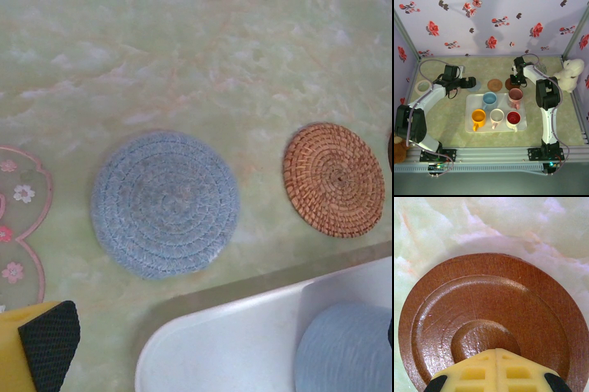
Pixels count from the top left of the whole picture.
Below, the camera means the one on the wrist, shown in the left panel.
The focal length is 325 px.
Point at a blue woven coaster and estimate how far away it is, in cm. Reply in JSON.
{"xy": [165, 203], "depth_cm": 23.0}
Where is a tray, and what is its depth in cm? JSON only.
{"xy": [212, 353], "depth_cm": 21.9}
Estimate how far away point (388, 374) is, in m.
0.168
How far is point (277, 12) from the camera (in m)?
0.322
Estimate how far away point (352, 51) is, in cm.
34.5
